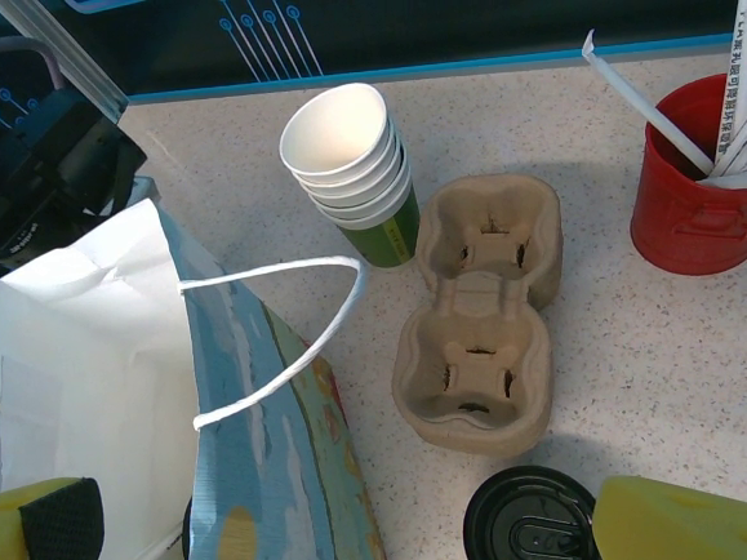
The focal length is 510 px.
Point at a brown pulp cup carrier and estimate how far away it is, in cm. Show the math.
Position in the image: (472, 367)
Endpoints: (467, 451), (488, 175)
Size in the image = √((488 − 467)² + (451 − 175)²) = 277 px
Physical size ≈ 21.6 cm
Distance from the camera = focal length × physical size / size in the image = 510 × 21.6 / 277 = 39.8 cm
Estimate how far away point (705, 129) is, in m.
0.373
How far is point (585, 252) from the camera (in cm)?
44.6
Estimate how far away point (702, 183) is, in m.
0.320
